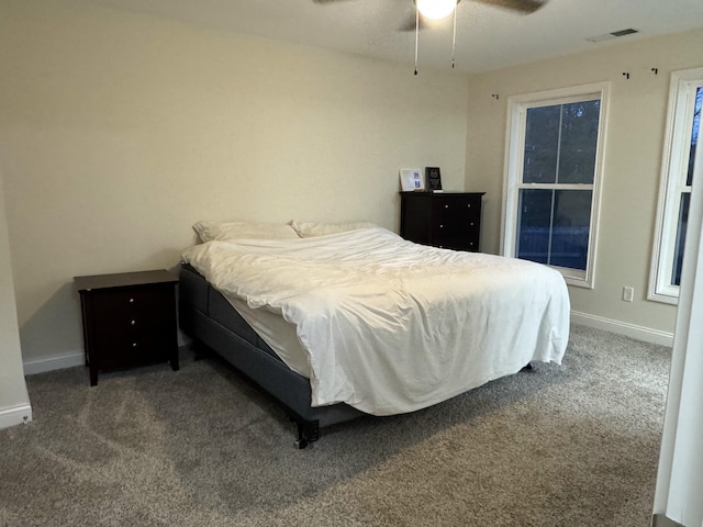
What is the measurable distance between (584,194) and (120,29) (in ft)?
13.1

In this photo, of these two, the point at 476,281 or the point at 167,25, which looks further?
the point at 167,25

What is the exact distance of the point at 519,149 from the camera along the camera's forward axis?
16.2ft

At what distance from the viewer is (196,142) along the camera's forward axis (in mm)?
3646

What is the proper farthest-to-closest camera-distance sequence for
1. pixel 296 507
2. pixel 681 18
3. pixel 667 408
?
1. pixel 681 18
2. pixel 296 507
3. pixel 667 408

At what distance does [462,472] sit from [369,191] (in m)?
2.98

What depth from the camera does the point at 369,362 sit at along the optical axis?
2.27m

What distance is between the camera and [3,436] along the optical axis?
2.41m

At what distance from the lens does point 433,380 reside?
99.0 inches

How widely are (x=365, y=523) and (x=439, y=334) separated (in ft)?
3.29

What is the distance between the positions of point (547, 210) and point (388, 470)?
3.49 metres

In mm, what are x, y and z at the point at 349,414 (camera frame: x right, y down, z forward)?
(-8, 735, 2352)

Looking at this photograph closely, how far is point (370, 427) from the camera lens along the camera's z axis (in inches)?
99.5

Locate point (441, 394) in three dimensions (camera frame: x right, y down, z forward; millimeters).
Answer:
(475, 697, 2564)

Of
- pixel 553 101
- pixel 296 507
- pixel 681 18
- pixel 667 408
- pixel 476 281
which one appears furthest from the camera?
pixel 553 101

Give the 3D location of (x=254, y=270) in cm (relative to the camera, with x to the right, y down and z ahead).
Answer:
(-56, 4, 280)

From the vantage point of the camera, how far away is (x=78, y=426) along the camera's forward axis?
8.25ft

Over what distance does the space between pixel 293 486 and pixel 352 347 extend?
634 millimetres

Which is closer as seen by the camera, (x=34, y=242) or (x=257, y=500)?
(x=257, y=500)

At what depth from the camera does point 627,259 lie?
406 centimetres

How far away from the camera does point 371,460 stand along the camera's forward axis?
2.24m

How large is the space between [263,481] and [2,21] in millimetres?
3060

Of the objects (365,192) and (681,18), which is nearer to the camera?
(681,18)
